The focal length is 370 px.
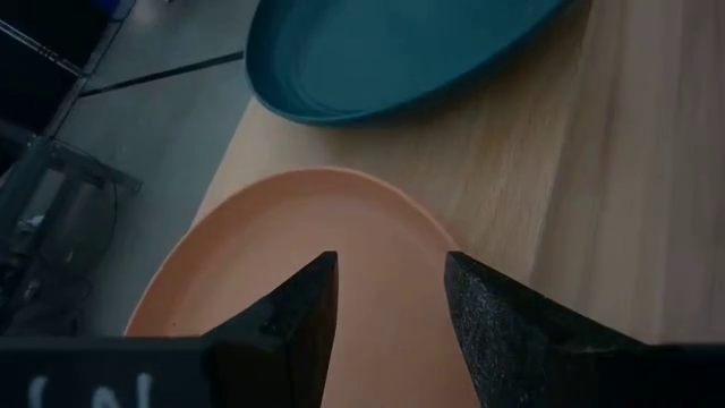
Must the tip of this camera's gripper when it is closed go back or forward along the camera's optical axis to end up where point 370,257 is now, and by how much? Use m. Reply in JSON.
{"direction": "forward", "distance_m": 0.060}

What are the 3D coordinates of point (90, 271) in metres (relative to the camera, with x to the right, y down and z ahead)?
(-1.459, 0.340, 1.925)

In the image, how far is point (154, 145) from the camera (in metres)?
2.149

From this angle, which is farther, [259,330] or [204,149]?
[204,149]

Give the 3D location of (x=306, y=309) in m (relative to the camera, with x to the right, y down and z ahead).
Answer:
(-0.011, 0.019, 0.070)

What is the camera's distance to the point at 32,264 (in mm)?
1861

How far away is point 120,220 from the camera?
1984 millimetres

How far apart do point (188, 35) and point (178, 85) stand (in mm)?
510

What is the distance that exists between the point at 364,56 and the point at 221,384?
211mm

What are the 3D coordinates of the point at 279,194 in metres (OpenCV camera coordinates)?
(-0.046, -0.007, 0.195)

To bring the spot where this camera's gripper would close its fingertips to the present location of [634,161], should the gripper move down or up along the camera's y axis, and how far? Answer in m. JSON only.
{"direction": "up", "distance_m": 0.038}

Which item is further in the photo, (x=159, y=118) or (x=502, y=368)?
(x=159, y=118)

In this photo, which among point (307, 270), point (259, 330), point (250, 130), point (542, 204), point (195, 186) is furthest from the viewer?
point (195, 186)

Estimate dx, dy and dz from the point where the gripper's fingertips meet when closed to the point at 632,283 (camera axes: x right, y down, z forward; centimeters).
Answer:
(9.1, 1.0, 2.7)

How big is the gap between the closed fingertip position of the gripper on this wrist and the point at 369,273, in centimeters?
6.0

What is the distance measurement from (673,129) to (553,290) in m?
0.083

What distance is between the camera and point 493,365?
0.077m

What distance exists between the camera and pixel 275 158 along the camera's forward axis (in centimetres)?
24.6

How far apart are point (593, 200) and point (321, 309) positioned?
0.435ft

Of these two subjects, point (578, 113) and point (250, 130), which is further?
point (250, 130)

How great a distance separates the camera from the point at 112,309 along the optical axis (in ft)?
5.533

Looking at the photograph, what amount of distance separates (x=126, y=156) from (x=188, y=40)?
936 mm

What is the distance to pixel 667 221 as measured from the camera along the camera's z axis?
139 mm

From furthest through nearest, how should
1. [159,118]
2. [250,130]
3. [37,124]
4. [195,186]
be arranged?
[37,124] → [159,118] → [195,186] → [250,130]

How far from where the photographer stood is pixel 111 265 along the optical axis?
72.66 inches

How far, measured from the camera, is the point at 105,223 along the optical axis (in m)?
2.047

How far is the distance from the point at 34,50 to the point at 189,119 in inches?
70.13
